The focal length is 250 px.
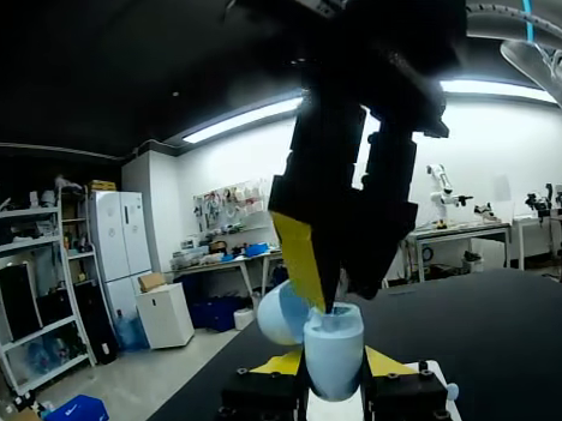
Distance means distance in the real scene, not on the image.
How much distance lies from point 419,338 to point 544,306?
24.0cm

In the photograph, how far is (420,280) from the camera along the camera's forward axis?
199.8 centimetres

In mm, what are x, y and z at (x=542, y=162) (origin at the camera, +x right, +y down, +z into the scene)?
(3415, -905, 2030)

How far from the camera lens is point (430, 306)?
388 millimetres

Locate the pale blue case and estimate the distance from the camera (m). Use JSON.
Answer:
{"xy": [333, 354], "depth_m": 0.079}

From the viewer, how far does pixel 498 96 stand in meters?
2.248

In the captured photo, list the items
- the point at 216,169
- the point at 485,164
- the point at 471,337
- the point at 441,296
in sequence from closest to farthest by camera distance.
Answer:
the point at 471,337, the point at 441,296, the point at 485,164, the point at 216,169

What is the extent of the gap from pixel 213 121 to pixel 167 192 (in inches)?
49.36

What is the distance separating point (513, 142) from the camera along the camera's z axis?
2.226 meters

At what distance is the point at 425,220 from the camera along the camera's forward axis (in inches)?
102.90

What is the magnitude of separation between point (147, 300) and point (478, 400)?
2.710m

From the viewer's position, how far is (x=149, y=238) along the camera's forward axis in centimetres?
325.1

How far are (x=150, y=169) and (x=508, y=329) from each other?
3.951m

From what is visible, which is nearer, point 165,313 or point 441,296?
point 441,296

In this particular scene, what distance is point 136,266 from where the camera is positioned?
115.01 inches

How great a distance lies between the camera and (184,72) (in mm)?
2866

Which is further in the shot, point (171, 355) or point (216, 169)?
point (216, 169)

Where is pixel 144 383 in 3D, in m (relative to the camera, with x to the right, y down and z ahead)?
(-1.244, 1.309, 1.526)
